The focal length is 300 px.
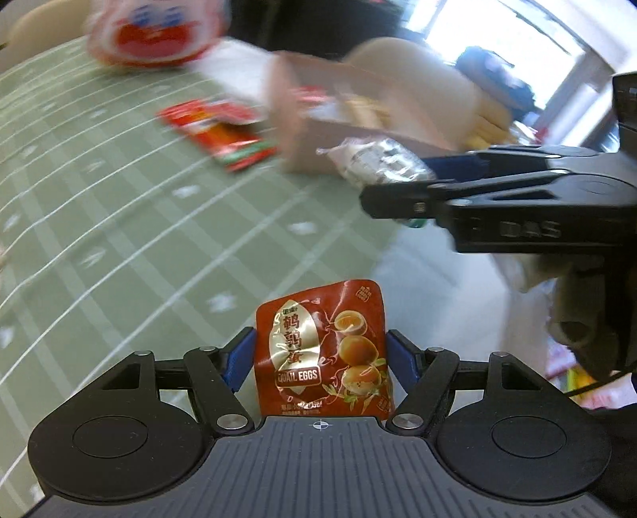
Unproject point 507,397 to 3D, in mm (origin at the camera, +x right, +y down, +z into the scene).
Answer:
(50, 36, 62)

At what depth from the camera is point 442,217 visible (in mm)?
109

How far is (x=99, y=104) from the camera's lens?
0.862ft

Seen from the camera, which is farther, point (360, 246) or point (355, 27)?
point (355, 27)

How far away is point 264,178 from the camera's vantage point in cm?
27.7

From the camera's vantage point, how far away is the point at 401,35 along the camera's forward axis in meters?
1.50

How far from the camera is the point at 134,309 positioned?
17.0 centimetres

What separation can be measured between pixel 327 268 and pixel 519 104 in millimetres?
2454

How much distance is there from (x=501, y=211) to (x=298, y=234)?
0.604ft

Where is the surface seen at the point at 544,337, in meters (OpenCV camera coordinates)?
(0.300, 0.099, 0.304)

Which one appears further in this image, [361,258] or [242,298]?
[361,258]

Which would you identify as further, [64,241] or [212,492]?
[64,241]

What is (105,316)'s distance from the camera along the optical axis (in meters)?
0.16

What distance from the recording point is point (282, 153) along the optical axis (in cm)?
30.4

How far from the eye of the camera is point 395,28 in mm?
1397

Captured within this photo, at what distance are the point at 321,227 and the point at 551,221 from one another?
0.676 feet

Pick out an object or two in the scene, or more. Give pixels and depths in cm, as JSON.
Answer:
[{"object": "green checked cloth", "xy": [100, 207], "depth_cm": 19.8}, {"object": "red quail-egg pack", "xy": [325, 347], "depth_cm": 12.9}]

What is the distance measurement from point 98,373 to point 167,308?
6.7cm
